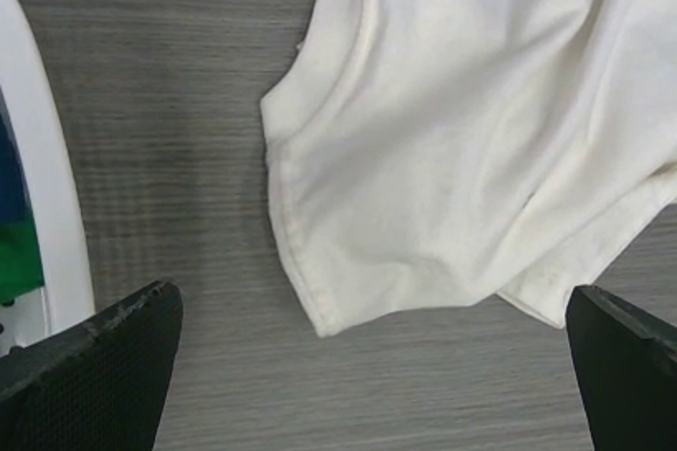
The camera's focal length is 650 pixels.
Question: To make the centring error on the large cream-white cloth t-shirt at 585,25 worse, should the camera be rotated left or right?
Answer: left

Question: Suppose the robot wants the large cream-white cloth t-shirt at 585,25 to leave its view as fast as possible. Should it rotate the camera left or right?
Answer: left

